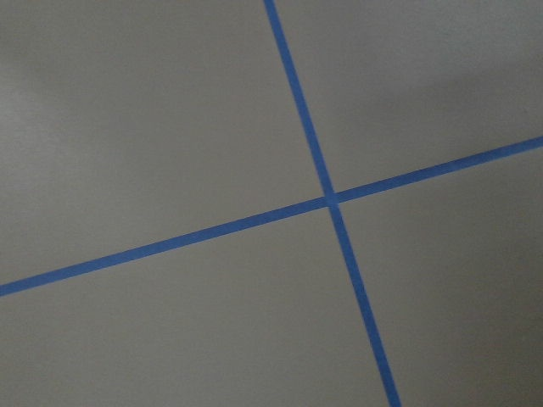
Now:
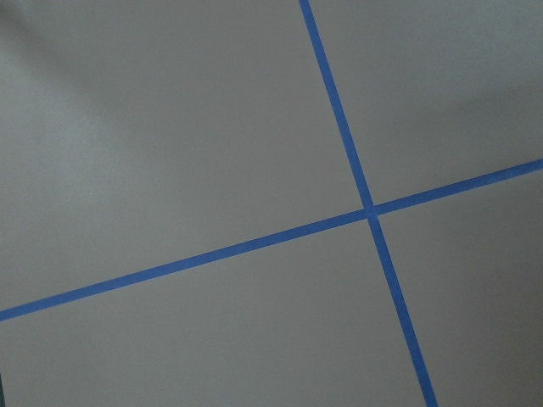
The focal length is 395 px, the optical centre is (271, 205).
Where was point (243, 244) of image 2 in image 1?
[197, 233]
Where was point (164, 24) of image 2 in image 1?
out of view
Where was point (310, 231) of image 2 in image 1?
[268, 219]
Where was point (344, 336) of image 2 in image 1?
[303, 328]
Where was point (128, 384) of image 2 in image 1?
[70, 385]
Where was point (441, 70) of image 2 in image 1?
[404, 55]
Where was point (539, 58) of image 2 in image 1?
[500, 46]
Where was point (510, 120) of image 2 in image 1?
[471, 107]
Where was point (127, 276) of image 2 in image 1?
[70, 268]
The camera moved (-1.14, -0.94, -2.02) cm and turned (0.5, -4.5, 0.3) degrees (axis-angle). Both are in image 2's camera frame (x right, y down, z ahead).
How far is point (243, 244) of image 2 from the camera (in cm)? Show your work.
Same point in image 1: (197, 233)
Lens distortion: small
Without the rotation = (197, 233) rotated by (-0.5, 4.5, -0.3) degrees = (229, 236)
Shift in x = 229 − 243 = -14 px
Pixels from centre = 229 − 271 = -42 px
Depth = (focal length × move right − pixels from centre × move ahead) ÷ shift = (395 × (-1.14) − (-42) × (-2.02)) ÷ (-14) = (-450.3 − 84.84) ÷ (-14) = -535.14 ÷ (-14) = 38.2 cm
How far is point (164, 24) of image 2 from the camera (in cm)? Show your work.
Same point in image 1: out of view, so can't triangulate
Depth ≈ 43.5 cm
